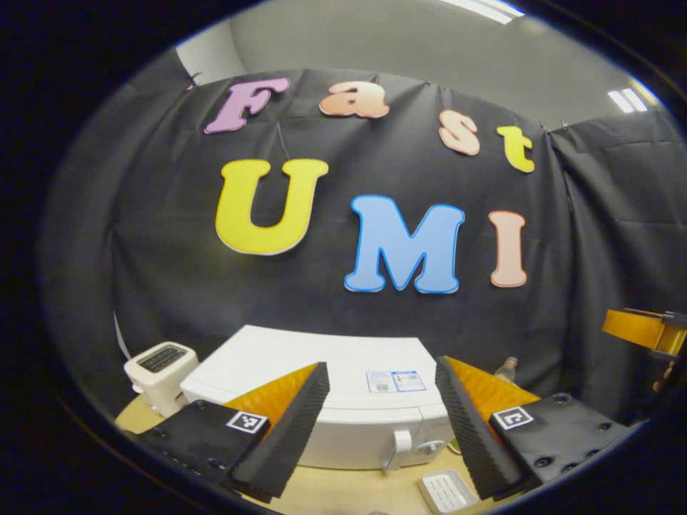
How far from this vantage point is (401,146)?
24.67 inches

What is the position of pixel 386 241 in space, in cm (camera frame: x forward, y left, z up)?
(64.1, -12.0, 5.3)

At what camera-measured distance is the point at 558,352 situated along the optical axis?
21.63 inches

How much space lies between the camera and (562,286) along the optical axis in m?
0.595

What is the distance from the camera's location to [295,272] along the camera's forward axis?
629mm

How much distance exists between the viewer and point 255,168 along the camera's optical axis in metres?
0.614

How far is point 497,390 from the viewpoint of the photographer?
72 mm

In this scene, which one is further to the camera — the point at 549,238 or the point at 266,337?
the point at 549,238

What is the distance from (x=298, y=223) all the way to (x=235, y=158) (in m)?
0.340

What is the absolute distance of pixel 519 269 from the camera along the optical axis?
63.4 centimetres

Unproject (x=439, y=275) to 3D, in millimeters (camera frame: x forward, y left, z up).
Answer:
(644, -286, -62)

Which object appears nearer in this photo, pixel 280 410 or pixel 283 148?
pixel 280 410

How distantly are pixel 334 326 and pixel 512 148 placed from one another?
39.04 inches

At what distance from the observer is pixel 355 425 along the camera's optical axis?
0.698 feet

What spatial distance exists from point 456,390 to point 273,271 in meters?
0.596

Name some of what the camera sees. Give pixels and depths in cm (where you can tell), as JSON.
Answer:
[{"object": "white microwave oven", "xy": [345, 371], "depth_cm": 34.0}, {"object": "bottle", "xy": [507, 366], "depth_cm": 37.9}, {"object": "wooden table", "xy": [340, 490]}, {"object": "white toaster", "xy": [162, 366]}, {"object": "small white ridged tray", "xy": [447, 490]}]

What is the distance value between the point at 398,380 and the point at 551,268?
0.809 m
